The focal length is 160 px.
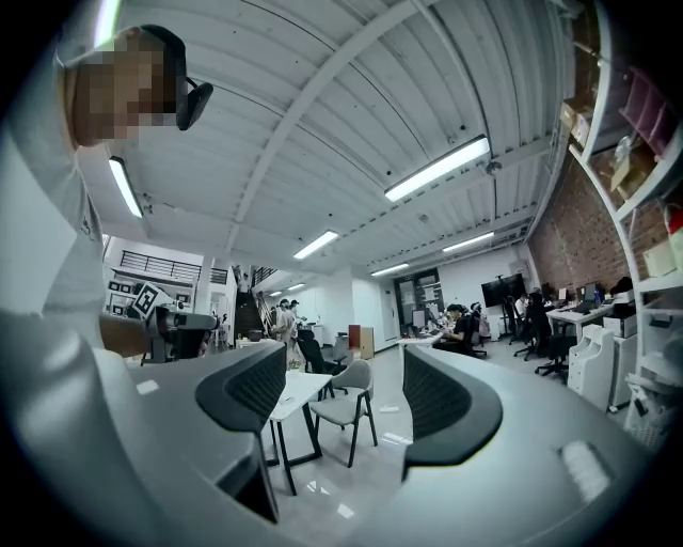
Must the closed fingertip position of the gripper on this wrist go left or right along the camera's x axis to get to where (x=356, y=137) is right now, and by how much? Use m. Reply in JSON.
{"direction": "right", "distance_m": 0.165}

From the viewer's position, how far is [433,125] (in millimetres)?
1207

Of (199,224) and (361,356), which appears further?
(361,356)

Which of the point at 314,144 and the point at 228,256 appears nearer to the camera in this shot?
the point at 314,144

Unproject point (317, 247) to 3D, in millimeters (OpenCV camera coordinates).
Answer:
(-435, -322, 2866)

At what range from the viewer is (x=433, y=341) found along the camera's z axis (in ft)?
6.880

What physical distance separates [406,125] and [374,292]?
460.8 cm

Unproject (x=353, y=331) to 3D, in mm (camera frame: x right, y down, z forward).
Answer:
(336, 1851, 4288)

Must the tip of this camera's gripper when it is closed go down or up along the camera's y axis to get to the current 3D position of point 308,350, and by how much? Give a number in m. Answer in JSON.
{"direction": "down", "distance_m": 1.183}

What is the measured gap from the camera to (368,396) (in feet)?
3.442

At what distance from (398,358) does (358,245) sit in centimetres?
312.9

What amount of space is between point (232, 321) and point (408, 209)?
621.9cm

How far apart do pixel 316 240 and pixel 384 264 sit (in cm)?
293.6

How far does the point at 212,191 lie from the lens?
5.984ft

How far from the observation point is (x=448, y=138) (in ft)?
4.335

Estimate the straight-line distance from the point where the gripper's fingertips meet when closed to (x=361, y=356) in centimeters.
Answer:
453.3

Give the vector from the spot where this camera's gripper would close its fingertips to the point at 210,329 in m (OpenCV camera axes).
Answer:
(-0.238, 0.068, 0.135)

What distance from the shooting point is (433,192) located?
6.844 feet

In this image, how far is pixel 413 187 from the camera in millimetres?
1610

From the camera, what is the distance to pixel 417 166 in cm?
174.8

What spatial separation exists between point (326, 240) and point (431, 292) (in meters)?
3.974

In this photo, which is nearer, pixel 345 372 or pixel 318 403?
pixel 318 403

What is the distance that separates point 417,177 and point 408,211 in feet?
3.096

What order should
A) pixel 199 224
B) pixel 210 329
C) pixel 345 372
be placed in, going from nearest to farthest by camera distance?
pixel 210 329 < pixel 345 372 < pixel 199 224

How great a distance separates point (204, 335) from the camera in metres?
0.251

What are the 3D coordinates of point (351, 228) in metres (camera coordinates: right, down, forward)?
(0.197, -0.735, 3.143)

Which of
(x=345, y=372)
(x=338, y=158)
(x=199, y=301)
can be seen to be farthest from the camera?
(x=199, y=301)
